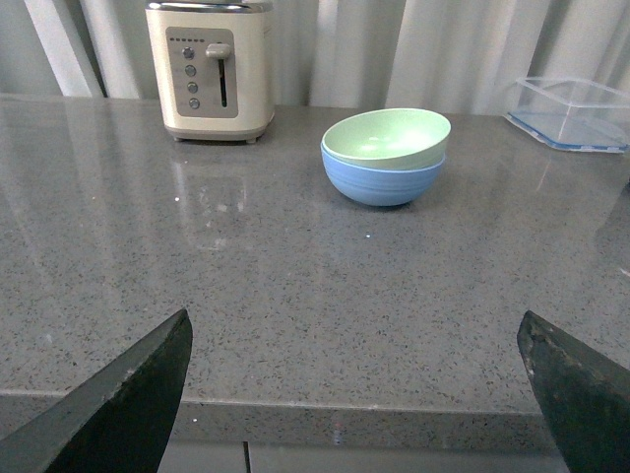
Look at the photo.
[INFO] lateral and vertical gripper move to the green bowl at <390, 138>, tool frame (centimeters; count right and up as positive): (+8.3, -6.0)
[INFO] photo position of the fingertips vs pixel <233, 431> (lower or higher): higher
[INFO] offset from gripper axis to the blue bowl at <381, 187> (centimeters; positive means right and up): (+5.7, -7.8)
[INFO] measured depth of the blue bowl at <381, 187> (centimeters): 38.8
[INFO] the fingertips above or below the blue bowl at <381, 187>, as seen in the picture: below
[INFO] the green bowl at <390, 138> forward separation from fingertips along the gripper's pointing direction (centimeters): 39.8
